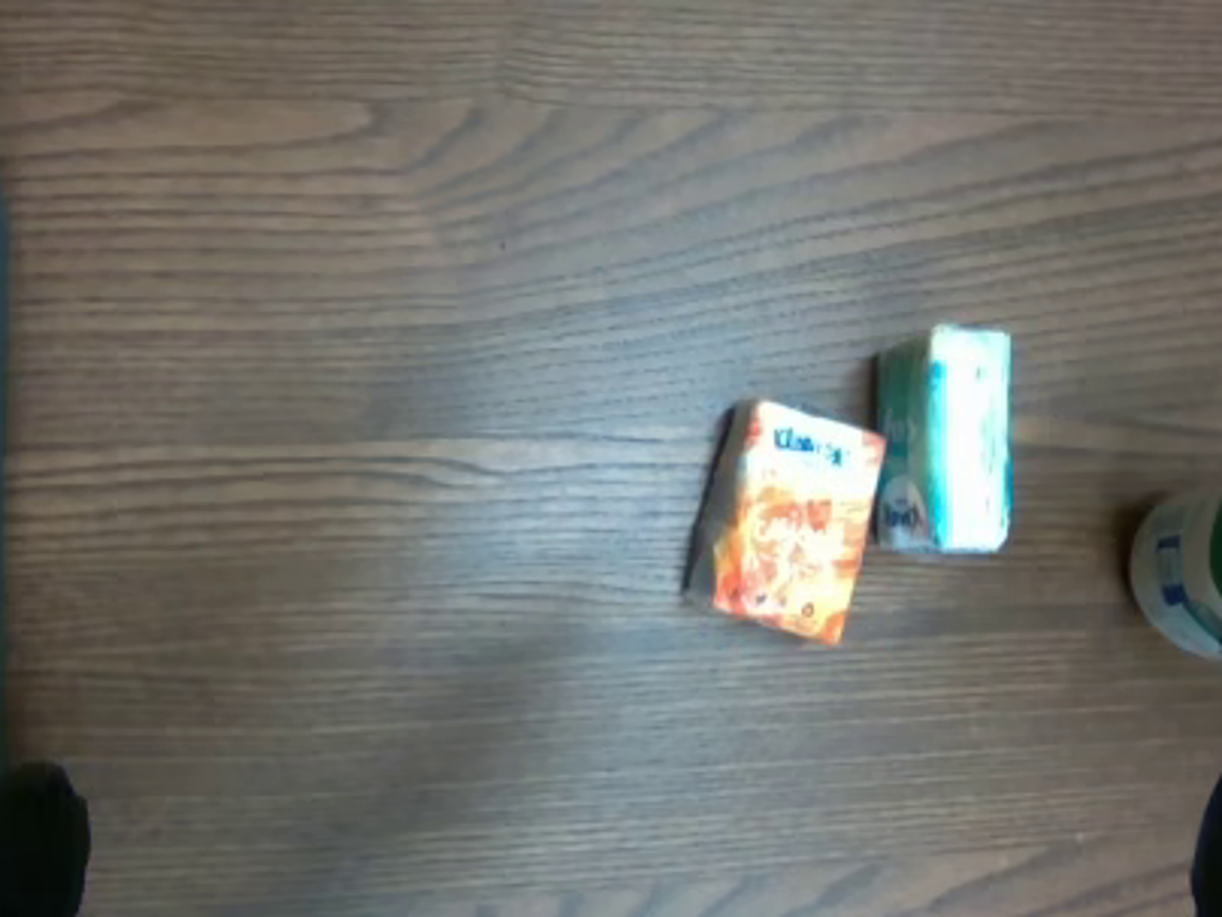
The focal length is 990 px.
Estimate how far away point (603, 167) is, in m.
0.36
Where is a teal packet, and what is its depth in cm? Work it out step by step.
Location: (948, 367)
Endpoints: (942, 325), (942, 549)
Size in the image = 549 − 325 = 224 px
Physical size ≈ 7.4 cm
Depth = focal length × physical size / size in the image = 990 × 7.4 / 224 = 32.7 cm
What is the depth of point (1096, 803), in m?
0.38
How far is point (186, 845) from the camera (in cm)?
32.6
